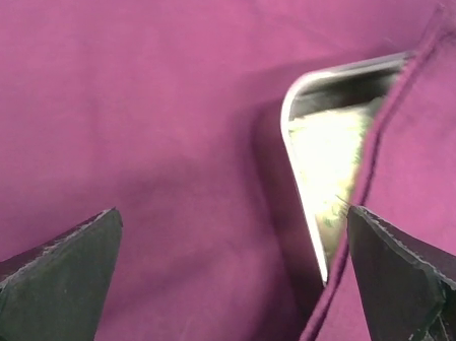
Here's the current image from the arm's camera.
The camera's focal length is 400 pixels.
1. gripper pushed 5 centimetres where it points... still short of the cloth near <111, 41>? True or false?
True
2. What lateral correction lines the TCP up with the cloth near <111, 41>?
6 centimetres to the left
